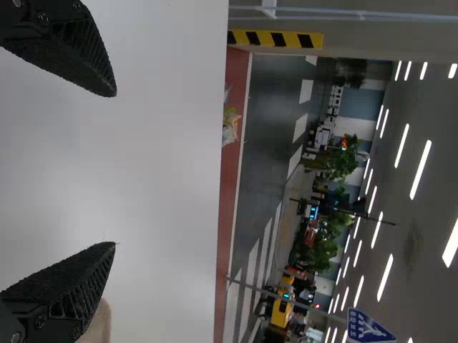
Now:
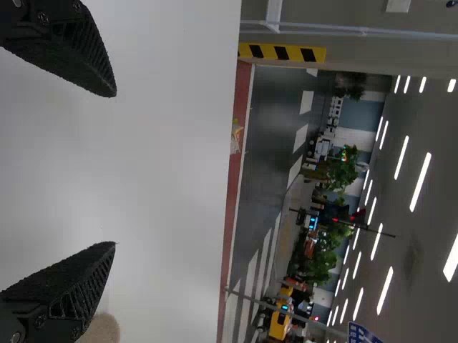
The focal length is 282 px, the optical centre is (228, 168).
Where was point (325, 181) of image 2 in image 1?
[326, 170]
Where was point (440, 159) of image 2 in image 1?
[440, 147]
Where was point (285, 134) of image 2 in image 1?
[284, 123]
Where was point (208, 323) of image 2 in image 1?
[205, 307]
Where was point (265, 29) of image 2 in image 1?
[260, 15]
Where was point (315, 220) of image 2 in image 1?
[315, 210]
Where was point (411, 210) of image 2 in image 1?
[411, 198]
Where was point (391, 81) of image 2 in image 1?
[392, 69]
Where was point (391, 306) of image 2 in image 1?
[391, 293]
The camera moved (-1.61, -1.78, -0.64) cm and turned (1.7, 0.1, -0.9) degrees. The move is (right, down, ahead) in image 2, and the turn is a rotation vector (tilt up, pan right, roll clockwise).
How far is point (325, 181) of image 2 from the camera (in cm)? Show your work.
Match in image 1: (326, 170)
Lens distortion: small
With the camera's turn undone = (326, 170) rotated by (-1.7, -0.1, 0.9) degrees = (325, 180)
Shift in y = 180 - 181 = -1 px, too small to triangulate
Depth by eye ~ 878.6 cm
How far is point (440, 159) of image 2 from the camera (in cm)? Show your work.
Match in image 1: (440, 147)
Lens distortion: small
With the camera's turn undone = (440, 147) rotated by (-1.7, -0.1, 0.9) degrees = (439, 159)
Shift in x = 439 - 440 = -1 px, too small to triangulate
Depth by eye ~ 482.5 cm
